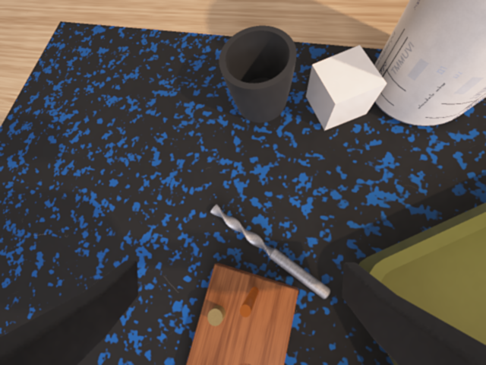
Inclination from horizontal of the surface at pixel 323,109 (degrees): 90
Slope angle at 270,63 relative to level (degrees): 84
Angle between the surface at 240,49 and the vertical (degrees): 4
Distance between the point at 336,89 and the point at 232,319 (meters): 0.150
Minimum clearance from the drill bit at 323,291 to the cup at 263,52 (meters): 0.069
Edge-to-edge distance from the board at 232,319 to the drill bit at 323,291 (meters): 0.004
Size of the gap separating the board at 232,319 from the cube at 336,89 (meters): 0.109
